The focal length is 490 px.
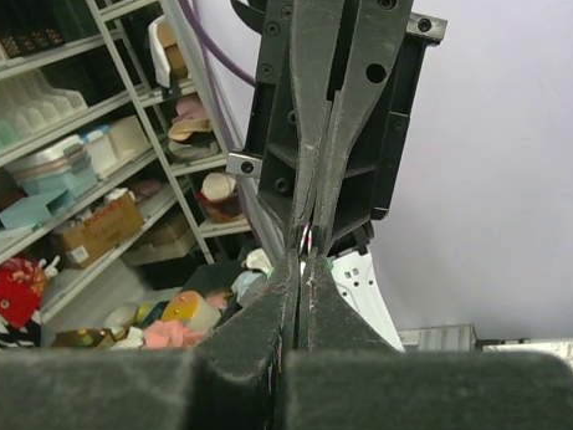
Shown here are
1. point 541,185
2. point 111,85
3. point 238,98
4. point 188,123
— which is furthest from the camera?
point 111,85

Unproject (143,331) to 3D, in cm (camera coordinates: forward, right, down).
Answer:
(228.6, -64.5, 52.7)

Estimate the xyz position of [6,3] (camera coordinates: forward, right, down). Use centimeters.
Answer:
(225.1, -125.5, -95.5)

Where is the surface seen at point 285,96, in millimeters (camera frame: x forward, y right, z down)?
(213, 0, -52)

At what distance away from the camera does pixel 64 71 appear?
8.571ft

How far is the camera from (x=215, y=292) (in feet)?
8.683

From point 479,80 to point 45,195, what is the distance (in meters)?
2.023

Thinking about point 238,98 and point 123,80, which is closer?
point 238,98

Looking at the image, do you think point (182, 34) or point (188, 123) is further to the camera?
point (188, 123)

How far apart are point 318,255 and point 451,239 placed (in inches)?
27.21

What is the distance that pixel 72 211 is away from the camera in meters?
2.263

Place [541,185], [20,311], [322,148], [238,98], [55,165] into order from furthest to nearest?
[55,165]
[20,311]
[238,98]
[541,185]
[322,148]

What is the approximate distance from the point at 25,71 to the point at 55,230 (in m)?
0.793

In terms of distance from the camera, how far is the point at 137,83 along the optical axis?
8.672 ft

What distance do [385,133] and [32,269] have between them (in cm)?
210.5

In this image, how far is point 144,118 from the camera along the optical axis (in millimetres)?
2611

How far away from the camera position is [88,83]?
8.937 feet

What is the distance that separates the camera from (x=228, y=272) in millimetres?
2736

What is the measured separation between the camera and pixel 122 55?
101.84 inches

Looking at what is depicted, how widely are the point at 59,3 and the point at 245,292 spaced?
1736 millimetres

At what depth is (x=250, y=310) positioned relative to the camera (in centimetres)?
10.0

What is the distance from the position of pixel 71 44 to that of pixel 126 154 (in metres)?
0.595

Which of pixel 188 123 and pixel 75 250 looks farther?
pixel 188 123
